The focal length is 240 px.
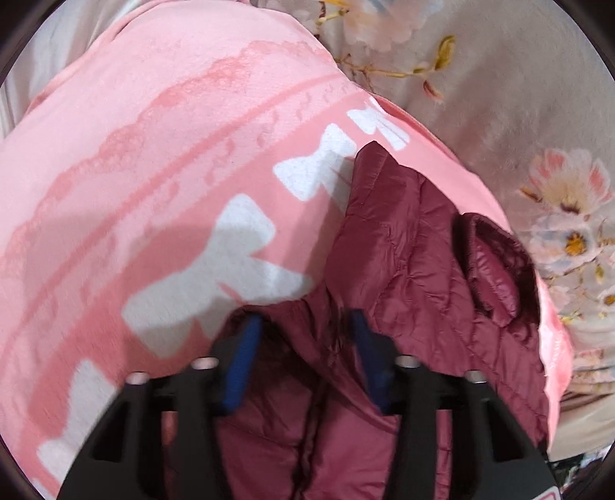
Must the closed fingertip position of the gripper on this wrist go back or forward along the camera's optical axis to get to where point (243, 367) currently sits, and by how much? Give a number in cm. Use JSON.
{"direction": "back", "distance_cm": 5.0}

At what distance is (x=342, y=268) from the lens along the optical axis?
137 mm

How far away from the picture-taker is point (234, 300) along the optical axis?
134mm

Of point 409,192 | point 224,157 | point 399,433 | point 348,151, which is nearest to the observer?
point 399,433

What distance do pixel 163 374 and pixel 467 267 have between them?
28.0cm

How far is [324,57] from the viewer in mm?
278

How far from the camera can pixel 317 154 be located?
0.214 m

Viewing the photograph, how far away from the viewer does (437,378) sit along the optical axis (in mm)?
64

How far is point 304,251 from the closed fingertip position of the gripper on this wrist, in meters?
0.058

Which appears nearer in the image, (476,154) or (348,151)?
(348,151)

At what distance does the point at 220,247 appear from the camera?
143 mm

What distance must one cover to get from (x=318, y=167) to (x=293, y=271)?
106 mm

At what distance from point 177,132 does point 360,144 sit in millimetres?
194

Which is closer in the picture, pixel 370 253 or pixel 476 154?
pixel 370 253

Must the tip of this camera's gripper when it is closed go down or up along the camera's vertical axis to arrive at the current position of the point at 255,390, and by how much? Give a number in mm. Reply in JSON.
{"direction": "down", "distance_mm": 33}

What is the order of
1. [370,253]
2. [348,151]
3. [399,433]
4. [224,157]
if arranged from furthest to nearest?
[348,151]
[224,157]
[370,253]
[399,433]

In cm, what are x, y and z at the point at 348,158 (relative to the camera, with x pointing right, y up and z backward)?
(4.2, 10.4, -23.3)

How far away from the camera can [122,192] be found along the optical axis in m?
0.124

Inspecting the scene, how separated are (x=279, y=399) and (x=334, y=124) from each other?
26.2cm

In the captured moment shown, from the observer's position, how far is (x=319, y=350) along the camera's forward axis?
11.1cm

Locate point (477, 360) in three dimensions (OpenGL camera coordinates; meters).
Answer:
(0.165, -0.100, -0.174)

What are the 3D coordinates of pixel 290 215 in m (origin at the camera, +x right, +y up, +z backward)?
(-0.014, 0.032, -0.178)

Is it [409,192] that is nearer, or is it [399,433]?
[399,433]

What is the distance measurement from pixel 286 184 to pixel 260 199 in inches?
1.19

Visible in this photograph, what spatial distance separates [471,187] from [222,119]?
38.2 centimetres

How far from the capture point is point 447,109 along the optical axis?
284mm

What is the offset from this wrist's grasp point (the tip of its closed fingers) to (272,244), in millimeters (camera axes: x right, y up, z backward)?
(-25, 45, -31)
